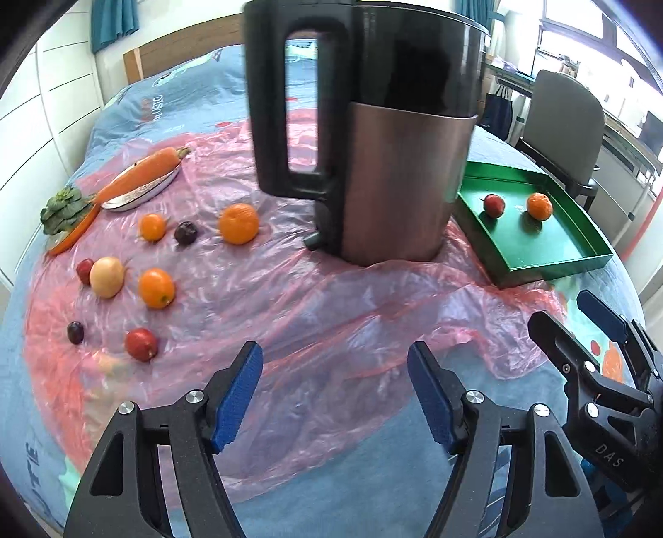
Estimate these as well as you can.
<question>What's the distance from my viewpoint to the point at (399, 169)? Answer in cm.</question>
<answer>16.6cm from the camera.</answer>
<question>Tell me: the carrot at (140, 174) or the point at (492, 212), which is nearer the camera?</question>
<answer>That's the point at (492, 212).</answer>
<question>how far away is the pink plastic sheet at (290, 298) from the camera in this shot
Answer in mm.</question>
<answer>It's about 214mm away.</answer>
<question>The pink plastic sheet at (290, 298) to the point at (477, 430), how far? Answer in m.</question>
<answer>Roughly 0.179m in a straight line.</answer>
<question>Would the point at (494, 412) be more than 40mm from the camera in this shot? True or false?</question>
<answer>True</answer>
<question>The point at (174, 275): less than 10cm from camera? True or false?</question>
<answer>False</answer>
